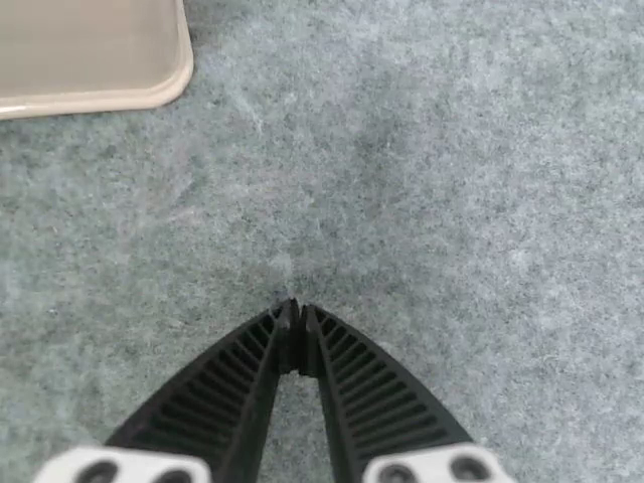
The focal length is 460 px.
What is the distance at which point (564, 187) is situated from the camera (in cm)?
17.6

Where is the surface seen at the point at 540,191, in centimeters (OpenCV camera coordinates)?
(8.4, -1.7, 17.4)

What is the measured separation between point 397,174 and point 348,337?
0.241 feet

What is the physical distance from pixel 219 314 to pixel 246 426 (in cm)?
5.9

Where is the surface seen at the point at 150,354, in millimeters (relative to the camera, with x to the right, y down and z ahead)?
(-49, 35, 135)

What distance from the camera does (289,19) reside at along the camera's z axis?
16.9cm

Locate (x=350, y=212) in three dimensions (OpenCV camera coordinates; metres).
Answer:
(0.011, -0.008, 0.157)

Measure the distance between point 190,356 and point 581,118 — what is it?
17.4 centimetres

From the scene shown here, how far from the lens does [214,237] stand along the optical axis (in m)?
0.15

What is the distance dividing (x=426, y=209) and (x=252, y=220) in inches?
2.44

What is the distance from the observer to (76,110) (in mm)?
144

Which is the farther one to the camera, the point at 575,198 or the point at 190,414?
the point at 575,198

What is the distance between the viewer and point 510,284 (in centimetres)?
16.3

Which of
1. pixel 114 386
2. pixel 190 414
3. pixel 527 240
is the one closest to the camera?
pixel 190 414

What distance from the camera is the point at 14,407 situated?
0.412 feet

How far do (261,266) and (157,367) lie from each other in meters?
0.04

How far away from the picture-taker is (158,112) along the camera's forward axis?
0.499ft

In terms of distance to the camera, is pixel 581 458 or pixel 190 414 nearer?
pixel 190 414

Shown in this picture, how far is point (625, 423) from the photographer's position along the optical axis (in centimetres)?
16.0

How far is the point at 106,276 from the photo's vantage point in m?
0.14

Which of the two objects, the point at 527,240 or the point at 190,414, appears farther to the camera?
the point at 527,240

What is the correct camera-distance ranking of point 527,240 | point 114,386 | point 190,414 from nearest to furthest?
point 190,414, point 114,386, point 527,240

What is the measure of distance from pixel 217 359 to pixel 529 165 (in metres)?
0.14
